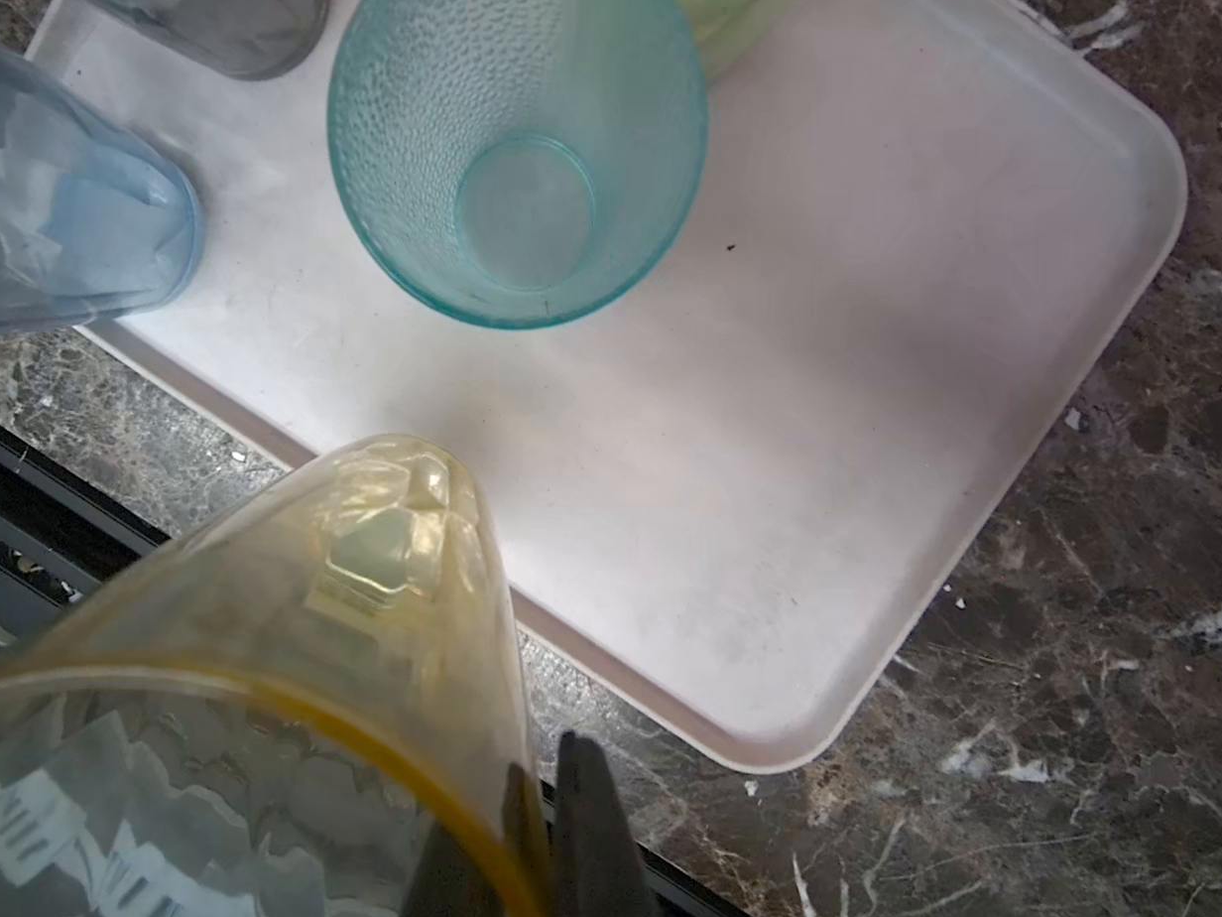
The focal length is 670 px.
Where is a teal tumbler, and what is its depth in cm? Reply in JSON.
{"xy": [534, 171], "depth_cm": 24.8}
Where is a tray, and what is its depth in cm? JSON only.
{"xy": [745, 457], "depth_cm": 25.8}
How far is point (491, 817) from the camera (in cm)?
7.6
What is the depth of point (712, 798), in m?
0.27
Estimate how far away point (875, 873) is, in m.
0.28
